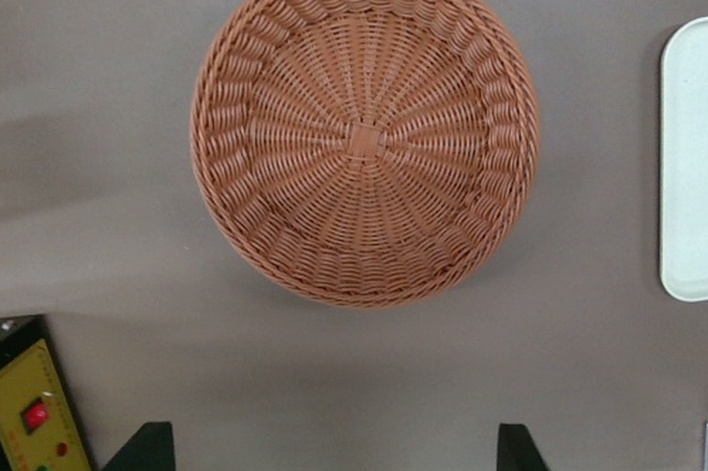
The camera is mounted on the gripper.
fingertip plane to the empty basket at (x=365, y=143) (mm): 361
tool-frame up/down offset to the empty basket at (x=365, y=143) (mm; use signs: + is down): -96
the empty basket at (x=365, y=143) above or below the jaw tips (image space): above
